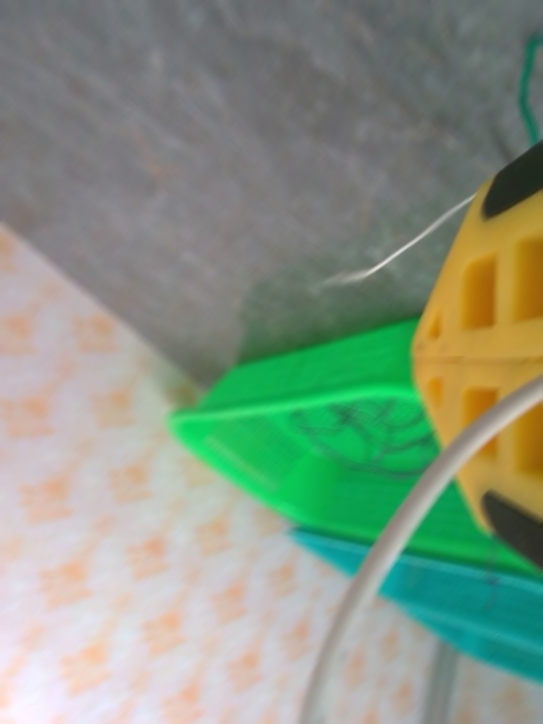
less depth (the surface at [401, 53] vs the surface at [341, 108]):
The surface at [401, 53].
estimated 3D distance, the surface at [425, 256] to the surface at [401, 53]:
12.0 centimeters.
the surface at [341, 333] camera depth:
39.0 centimeters.
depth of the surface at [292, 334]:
42.4 centimeters.
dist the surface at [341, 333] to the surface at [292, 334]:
5.3 centimeters.
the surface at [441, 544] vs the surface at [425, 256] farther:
The surface at [441, 544].
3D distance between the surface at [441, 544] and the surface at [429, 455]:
9.0 centimeters.
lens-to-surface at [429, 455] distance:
47.6 centimeters.
